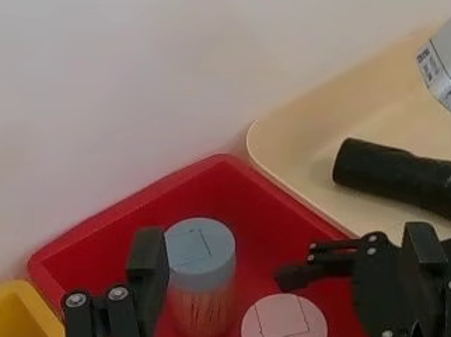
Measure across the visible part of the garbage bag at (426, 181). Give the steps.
Actual size: about 4.7 cm
Edges: (419, 206), (434, 158)
Apparent size = sqrt((434 - 419)^2 + (206 - 158)^2) = 50 px
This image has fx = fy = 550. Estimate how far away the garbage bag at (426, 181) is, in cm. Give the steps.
Depth = focal length * actual size / apparent size = 550 * 4.7 / 50 = 51.7 cm
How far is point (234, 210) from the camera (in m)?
0.468
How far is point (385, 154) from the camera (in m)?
0.517
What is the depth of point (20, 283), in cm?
35.5
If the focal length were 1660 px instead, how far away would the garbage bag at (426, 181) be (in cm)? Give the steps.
Depth = focal length * actual size / apparent size = 1660 * 4.7 / 50 = 156.0 cm
